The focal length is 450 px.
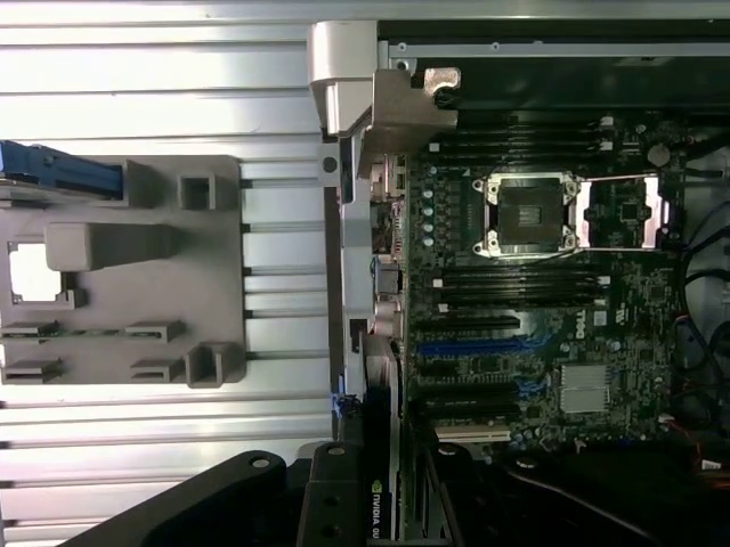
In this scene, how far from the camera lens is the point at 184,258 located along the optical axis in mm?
405

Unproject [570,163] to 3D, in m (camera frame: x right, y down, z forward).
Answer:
(0.181, -0.101, 0.391)

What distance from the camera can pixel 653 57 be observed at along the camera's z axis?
0.861 ft

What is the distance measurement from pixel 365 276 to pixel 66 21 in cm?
37.0

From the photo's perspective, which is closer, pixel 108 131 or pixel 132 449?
pixel 108 131

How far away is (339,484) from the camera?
0.091m

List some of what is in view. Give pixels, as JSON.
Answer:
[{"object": "gpu", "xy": [374, 514]}]

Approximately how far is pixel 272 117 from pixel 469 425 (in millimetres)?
333

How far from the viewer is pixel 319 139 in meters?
0.402

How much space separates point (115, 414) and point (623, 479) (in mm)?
456

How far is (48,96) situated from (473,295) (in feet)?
1.368

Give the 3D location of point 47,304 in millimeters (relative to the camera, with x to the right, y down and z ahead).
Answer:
(-280, 23, 393)

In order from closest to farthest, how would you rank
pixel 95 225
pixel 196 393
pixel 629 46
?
pixel 629 46, pixel 95 225, pixel 196 393

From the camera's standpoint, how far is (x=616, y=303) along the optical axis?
40.8 cm

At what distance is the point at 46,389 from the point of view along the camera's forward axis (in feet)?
1.382

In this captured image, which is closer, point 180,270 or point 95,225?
point 95,225

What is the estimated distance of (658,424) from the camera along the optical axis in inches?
16.60

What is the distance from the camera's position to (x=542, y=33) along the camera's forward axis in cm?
23.7
